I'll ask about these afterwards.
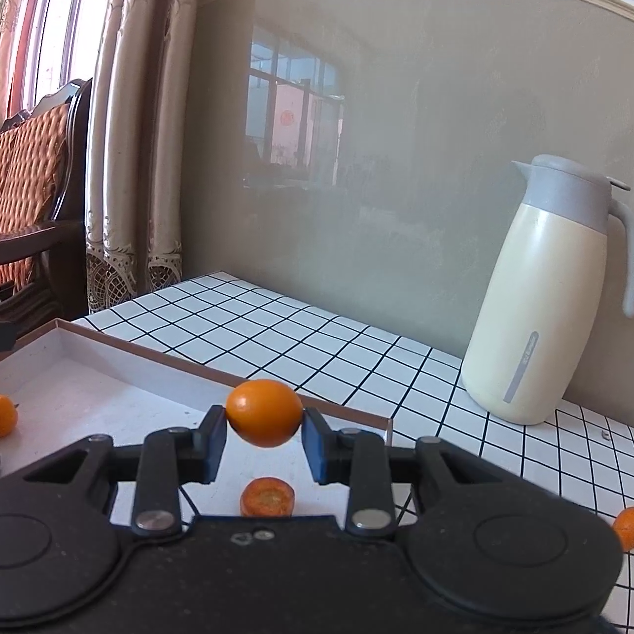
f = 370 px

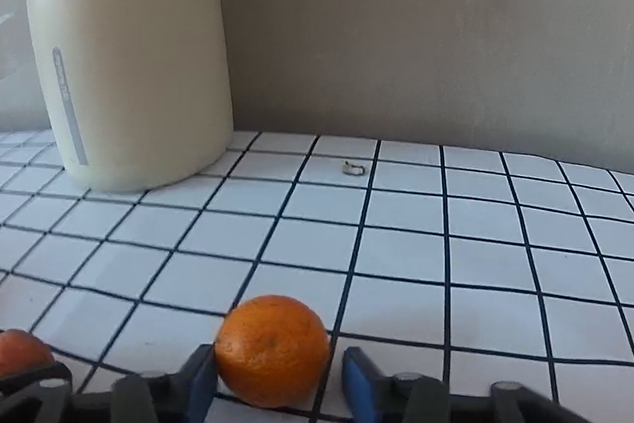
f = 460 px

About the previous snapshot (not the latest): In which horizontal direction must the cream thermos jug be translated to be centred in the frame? Left.
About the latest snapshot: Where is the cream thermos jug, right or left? Left.
